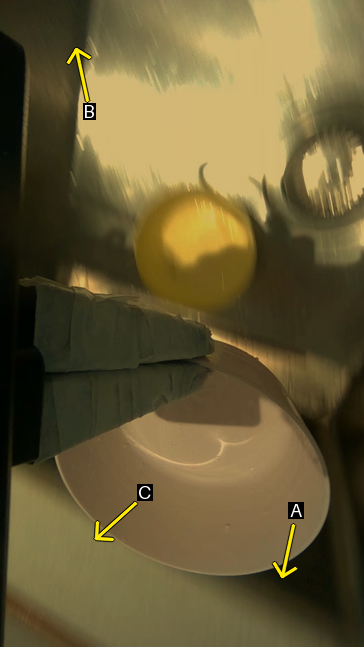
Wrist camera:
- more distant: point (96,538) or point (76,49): point (76,49)
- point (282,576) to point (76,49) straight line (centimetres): 49.4
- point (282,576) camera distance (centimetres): 22.9
